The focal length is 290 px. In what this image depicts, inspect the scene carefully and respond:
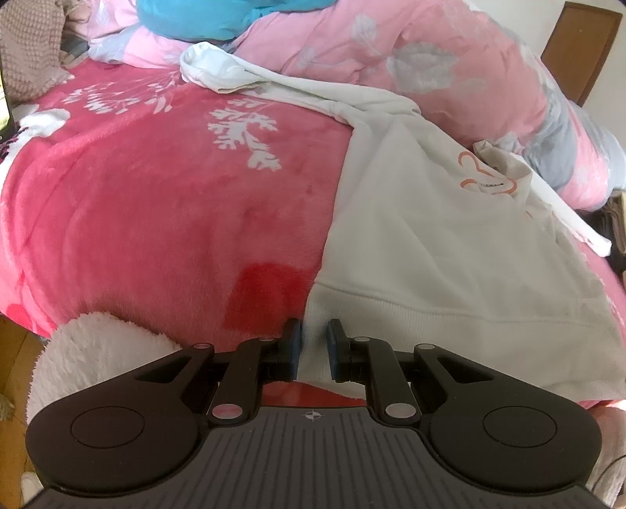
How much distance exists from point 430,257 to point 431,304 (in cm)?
3.5

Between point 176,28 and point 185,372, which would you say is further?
point 176,28

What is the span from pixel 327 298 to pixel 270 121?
0.228 metres

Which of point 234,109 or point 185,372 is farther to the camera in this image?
point 234,109

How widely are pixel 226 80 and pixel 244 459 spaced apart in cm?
38.1

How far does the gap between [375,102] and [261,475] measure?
0.436m

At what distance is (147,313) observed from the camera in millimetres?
143

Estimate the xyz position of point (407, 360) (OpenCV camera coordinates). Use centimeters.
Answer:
(3.2, 3.4, 9.4)

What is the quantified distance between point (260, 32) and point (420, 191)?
363mm

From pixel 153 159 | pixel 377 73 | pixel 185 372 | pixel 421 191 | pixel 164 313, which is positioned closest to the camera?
pixel 185 372

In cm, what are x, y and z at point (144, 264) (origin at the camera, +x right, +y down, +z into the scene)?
(-9.7, 0.2, 14.7)

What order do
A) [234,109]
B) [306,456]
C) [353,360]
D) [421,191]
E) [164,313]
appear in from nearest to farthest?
[306,456]
[353,360]
[164,313]
[421,191]
[234,109]

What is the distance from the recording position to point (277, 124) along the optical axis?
28.9 cm

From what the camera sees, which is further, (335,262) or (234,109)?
(234,109)

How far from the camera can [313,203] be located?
214mm

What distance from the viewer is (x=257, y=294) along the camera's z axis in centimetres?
15.8

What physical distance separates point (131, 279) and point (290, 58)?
417 millimetres

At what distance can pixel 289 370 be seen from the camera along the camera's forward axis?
0.096 metres

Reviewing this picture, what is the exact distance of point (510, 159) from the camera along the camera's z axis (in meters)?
0.362

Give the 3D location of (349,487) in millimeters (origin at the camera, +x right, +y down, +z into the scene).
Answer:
(6, 40, 41)

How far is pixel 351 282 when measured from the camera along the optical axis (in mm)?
150

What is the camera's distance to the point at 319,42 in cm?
35.8

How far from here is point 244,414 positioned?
2.40 inches
